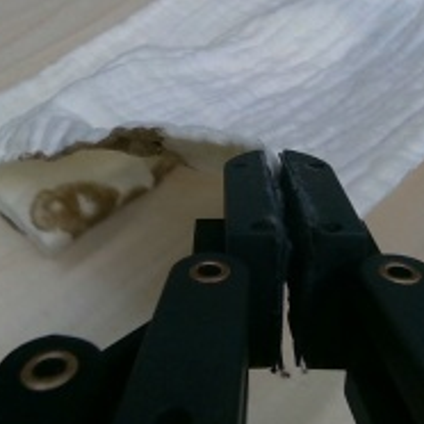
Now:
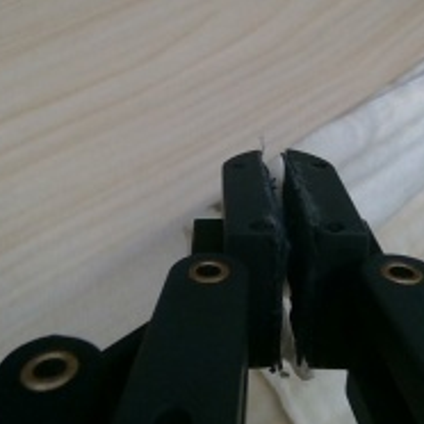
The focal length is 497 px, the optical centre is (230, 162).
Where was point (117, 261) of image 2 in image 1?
out of view
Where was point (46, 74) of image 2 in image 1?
out of view
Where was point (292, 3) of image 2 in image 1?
out of view
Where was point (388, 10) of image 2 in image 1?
out of view
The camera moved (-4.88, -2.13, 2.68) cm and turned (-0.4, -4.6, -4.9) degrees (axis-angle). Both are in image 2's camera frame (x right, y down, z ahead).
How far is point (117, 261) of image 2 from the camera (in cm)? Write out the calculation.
Match in image 1: out of view, so can't triangulate
Estimated depth ≈ 16.8 cm
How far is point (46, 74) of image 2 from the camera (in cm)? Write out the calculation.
Match in image 1: out of view, so can't triangulate
Estimated depth ≈ 21.3 cm
